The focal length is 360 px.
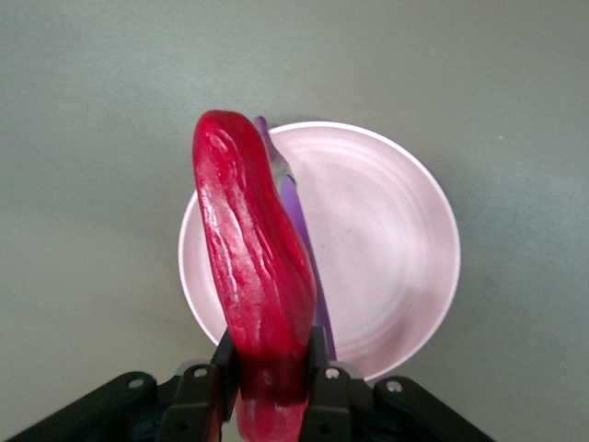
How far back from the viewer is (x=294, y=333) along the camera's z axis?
128mm

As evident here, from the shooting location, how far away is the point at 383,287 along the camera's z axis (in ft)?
0.887

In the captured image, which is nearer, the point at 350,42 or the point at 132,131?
the point at 350,42

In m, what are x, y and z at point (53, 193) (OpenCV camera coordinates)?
(-0.190, -0.024, 0.276)

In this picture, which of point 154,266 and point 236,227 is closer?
point 236,227

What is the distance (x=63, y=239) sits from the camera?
0.934ft

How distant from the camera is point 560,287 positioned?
27.3cm

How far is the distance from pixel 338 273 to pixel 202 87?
0.168 meters

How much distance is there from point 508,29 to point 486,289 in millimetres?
185

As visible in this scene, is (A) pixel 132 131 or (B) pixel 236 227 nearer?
(B) pixel 236 227

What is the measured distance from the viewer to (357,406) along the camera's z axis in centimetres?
10.8

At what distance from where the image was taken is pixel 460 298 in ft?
0.915

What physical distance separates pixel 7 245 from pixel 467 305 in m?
0.374

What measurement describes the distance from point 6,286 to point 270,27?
0.298m

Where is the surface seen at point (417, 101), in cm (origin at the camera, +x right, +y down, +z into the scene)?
(8.4, -8.6, 24.8)

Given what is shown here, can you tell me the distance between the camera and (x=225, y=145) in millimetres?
116

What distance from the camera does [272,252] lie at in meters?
0.122

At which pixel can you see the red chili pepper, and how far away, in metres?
(253, 267), 0.122 metres
